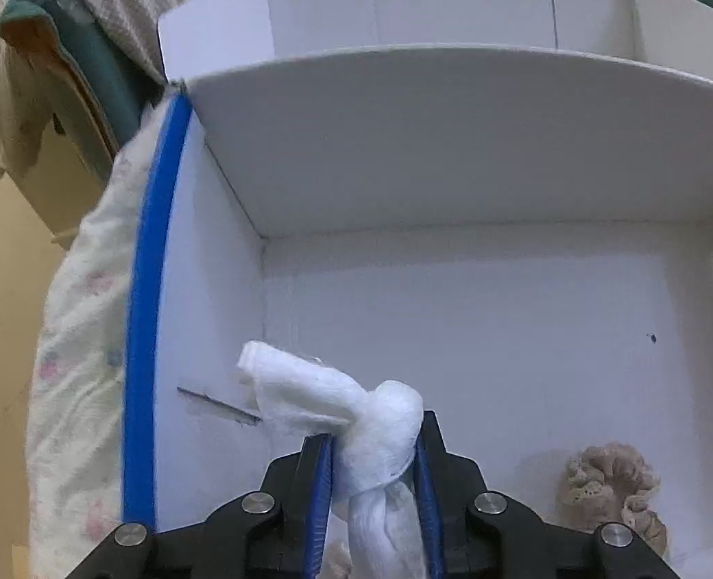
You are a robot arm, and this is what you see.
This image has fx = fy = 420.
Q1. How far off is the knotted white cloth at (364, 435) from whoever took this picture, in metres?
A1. 0.101 m.

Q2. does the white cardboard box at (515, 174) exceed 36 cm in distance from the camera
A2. No.

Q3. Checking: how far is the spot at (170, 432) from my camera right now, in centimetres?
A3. 11.1 cm.

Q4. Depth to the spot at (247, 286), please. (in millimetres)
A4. 208 mm.

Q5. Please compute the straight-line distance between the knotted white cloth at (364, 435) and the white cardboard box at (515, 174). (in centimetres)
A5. 15.5 cm.

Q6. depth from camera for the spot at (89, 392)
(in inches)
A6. 9.0 in.

